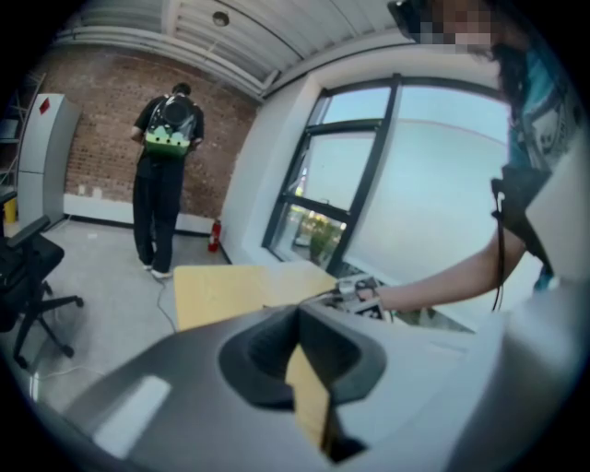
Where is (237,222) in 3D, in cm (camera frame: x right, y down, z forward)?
(-74.9, -16.4, 167.8)

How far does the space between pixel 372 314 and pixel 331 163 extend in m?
1.419

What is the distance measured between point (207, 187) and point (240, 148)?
2.823 feet

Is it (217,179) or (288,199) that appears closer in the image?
(288,199)

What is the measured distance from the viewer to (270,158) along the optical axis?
1.345 metres

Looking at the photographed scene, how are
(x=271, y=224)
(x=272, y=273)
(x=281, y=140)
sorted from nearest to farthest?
(x=272, y=273) < (x=281, y=140) < (x=271, y=224)

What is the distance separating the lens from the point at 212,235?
179.8 centimetres

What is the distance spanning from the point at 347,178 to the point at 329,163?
0.948 ft

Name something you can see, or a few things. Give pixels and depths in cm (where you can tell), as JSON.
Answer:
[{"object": "table", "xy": [217, 289], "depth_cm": 32.3}, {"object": "green backpack", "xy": [169, 139]}]

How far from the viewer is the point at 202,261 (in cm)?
157.5

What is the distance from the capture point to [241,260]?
1.469m

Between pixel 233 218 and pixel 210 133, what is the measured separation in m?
1.436

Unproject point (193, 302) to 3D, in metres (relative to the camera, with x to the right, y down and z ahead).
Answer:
(-0.231, 0.151, 0.250)

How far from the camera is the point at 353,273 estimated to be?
1.046 meters

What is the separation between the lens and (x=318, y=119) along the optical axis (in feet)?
4.701

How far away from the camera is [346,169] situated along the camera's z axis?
1181mm

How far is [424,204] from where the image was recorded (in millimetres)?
729

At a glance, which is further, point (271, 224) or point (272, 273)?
point (271, 224)
